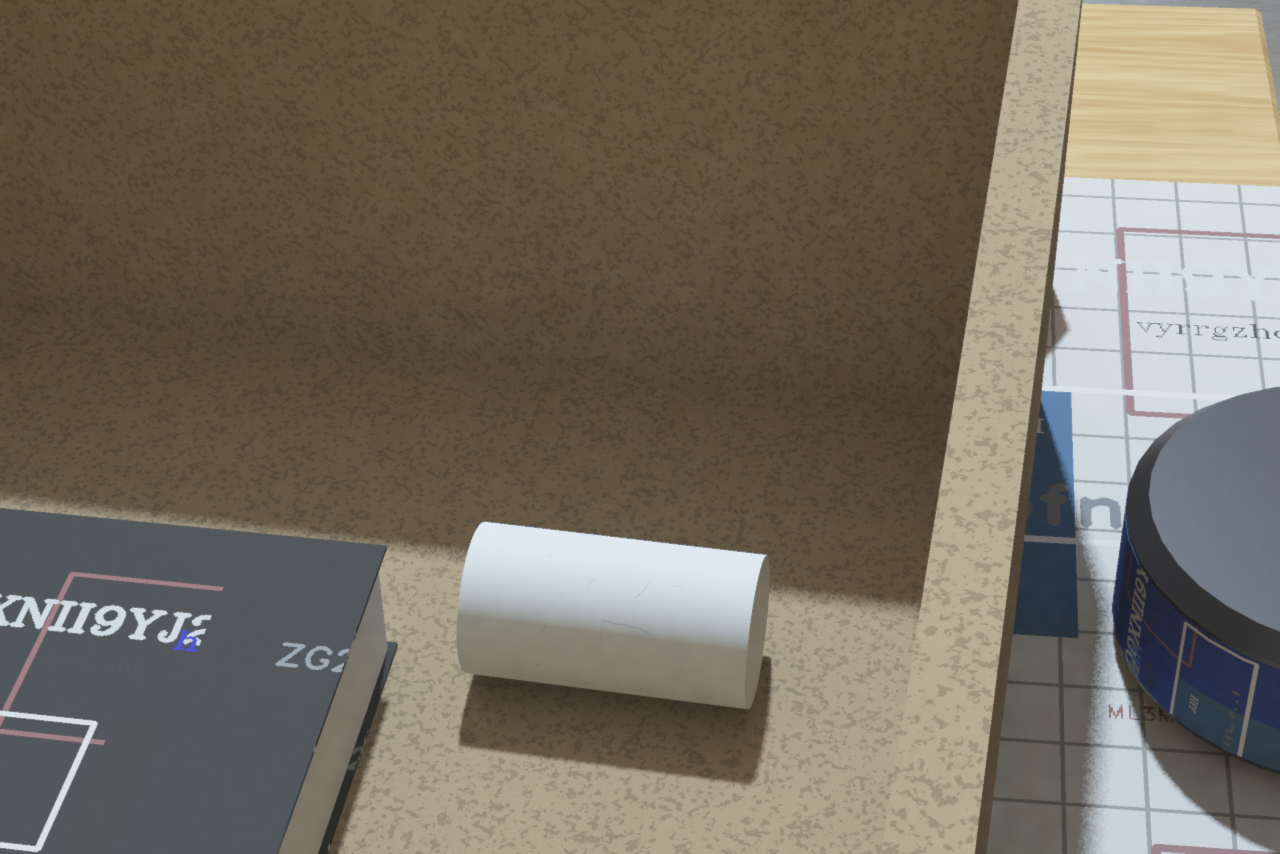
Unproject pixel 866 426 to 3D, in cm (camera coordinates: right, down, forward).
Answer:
(4.9, 0.0, 55.3)

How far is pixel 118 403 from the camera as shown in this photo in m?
0.564

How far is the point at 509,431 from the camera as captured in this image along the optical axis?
1.816ft

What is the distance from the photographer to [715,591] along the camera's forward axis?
1.547 ft

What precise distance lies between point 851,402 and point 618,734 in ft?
0.366

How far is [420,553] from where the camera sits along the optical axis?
1.718ft

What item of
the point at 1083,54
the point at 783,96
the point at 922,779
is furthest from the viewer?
the point at 1083,54

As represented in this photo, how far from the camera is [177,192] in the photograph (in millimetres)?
559

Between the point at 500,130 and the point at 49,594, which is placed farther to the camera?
the point at 500,130

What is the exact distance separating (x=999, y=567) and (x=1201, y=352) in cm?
24.5

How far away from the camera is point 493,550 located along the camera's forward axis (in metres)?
0.480

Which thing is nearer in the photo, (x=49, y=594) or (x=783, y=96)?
(x=49, y=594)

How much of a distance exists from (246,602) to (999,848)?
0.147 meters

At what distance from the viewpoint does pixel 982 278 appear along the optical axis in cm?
39.7

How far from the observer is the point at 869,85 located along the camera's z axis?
0.507 m

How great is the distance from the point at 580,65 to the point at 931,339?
0.097m

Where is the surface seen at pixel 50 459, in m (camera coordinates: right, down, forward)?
(-0.128, 0.007, 0.549)

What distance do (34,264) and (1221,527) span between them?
27.5cm

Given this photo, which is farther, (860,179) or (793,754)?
(860,179)

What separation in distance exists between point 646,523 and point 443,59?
10.5 cm

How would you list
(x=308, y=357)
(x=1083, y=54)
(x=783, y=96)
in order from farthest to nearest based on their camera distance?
(x=1083, y=54)
(x=308, y=357)
(x=783, y=96)

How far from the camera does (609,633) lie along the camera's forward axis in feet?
1.551

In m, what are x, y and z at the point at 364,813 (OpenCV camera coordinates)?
(-0.051, 0.072, 0.469)
